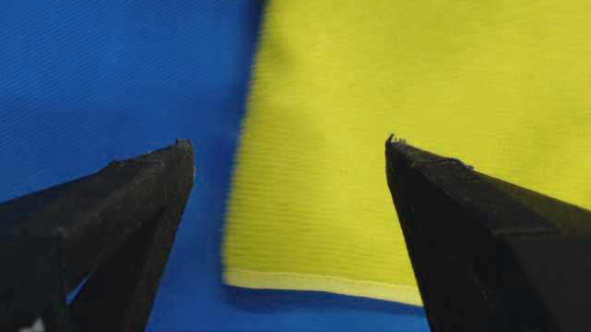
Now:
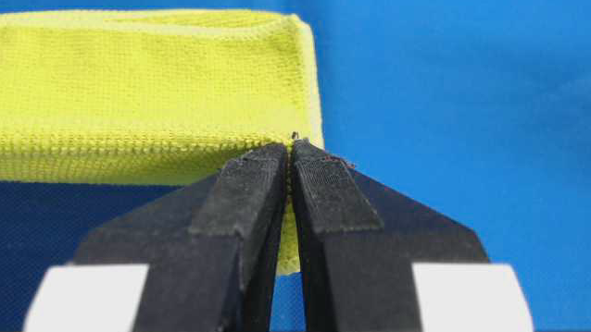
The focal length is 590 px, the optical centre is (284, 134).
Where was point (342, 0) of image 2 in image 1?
out of view
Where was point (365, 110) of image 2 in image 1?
out of view
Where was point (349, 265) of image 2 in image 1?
on the gripper
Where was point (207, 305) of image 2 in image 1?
on the gripper
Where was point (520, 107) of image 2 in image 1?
out of view
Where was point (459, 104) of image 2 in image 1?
out of view
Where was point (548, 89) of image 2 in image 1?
out of view
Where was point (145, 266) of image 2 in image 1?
out of view
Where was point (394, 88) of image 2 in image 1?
out of view
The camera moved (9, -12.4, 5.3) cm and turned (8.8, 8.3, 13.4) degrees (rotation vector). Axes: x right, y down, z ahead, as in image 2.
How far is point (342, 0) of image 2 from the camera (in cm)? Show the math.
Same point in image 1: out of view, so can't triangulate
Depth ≈ 22.6 cm
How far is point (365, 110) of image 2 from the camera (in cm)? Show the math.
Same point in image 1: out of view, so can't triangulate
Depth ≈ 21.5 cm
